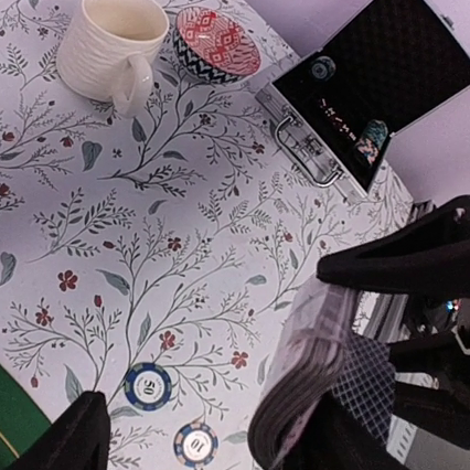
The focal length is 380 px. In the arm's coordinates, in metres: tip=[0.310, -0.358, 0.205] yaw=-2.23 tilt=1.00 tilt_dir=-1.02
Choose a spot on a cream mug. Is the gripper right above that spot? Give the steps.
Cream mug: pixel (105, 61)
Where the gripper would land: (76, 392)
Offset right in the picture ≈ -0.027 m, after correcting for the viewing angle (in raw pixels, the point is right of the landing spot)
Offset up in the picture ≈ 0.270 m
Picture right, in the arm's axes = (cos(yaw), sin(yaw)) = (cos(-2.23), sin(-2.23)) = (-0.612, -0.790)
Picture up, in the arm's axes = (-sin(yaw), cos(yaw)) = (0.790, -0.612)
Move = offset right × picture right + offset up × picture up = -0.027 × (-0.612, -0.790) + 0.270 × (0.790, -0.612) = (0.230, -0.144) m
New position = tip + move = (0.310, -0.358) + (0.230, -0.144) = (0.540, -0.502) m
Length of the move = √(0.230² + (-0.144)²) = 0.271 m
Lined up (within 0.02 m)? 0.271 ≥ 0.02, so no
